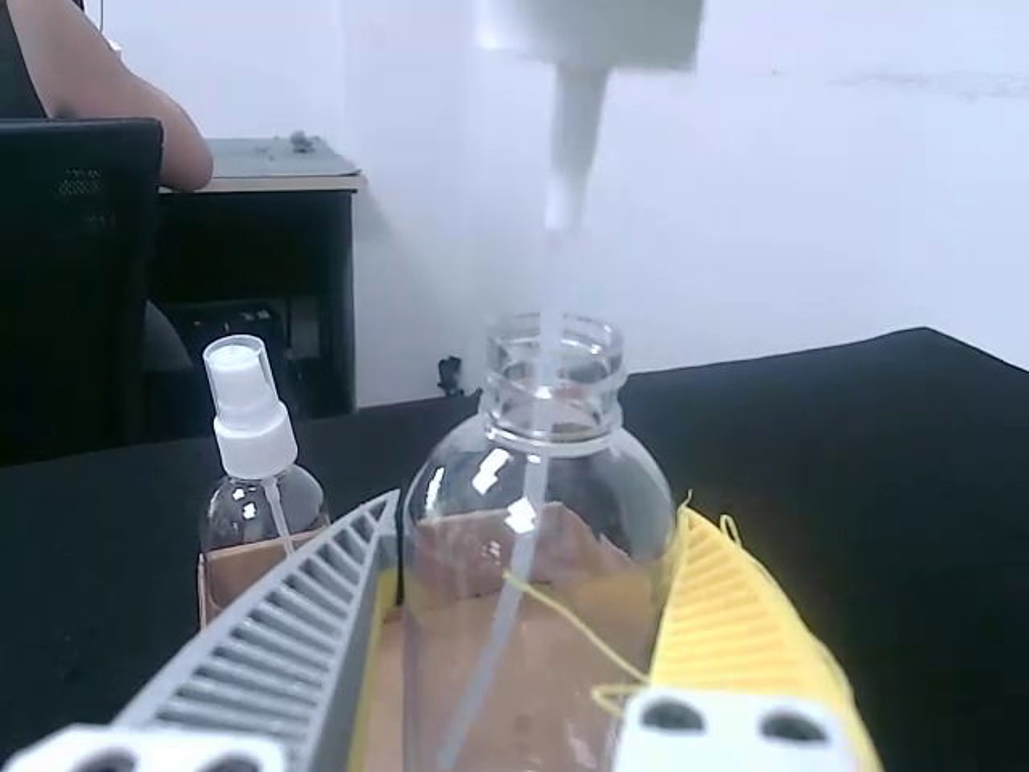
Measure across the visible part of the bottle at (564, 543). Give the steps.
Real span ≈ 4.2 cm
Edges: (402, 543), (672, 543)
Apparent span = 672 - 402 = 270 px
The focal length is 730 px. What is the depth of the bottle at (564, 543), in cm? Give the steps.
Depth = focal length * real span / apparent span = 730 * 4.2 / 270 = 11.4 cm
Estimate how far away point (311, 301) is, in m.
1.767
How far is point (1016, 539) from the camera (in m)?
0.421
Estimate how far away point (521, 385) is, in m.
0.104
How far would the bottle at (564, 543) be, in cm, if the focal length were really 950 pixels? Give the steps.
Depth = focal length * real span / apparent span = 950 * 4.2 / 270 = 14.8 cm
